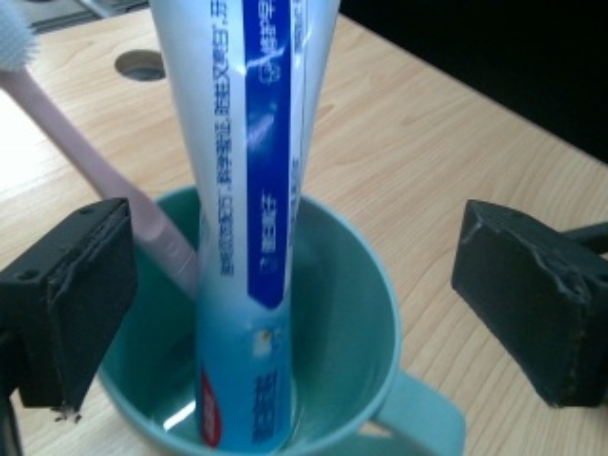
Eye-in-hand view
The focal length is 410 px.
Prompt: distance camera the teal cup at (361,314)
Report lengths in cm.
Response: Approx. 13.9 cm

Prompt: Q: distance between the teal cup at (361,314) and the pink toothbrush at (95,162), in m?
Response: Approx. 0.094 m

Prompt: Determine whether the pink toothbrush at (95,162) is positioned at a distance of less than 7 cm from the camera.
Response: No

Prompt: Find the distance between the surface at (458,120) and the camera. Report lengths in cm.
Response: Approx. 38.7 cm

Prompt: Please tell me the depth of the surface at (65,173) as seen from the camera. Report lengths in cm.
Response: Approx. 24.9 cm

